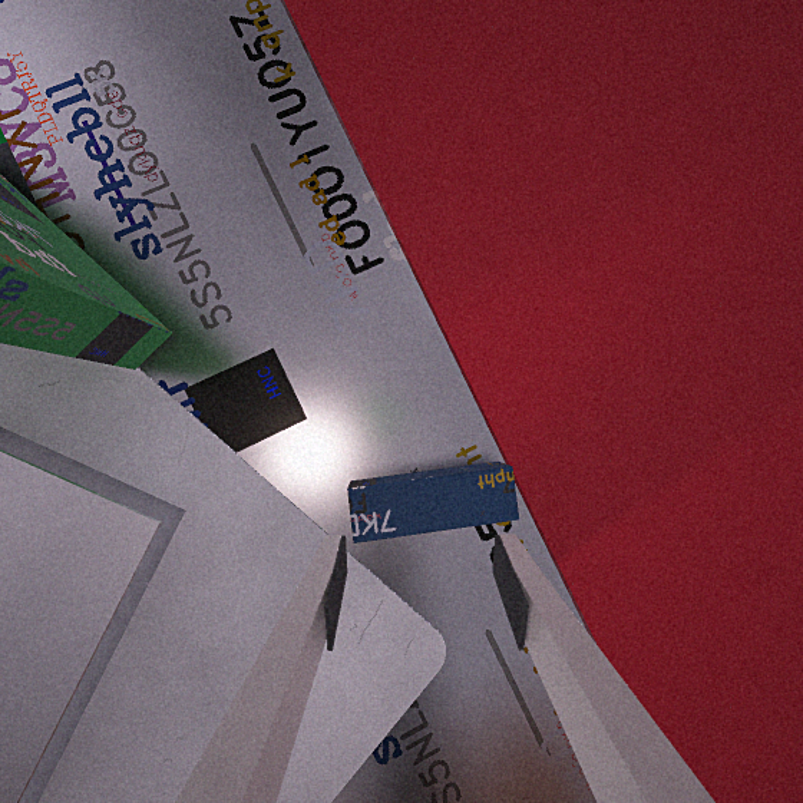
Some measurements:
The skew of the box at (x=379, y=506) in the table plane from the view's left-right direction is 7°.
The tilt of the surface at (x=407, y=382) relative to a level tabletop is 0°.
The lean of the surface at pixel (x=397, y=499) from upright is 90°.
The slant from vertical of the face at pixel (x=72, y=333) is 0°.
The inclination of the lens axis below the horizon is 86°.
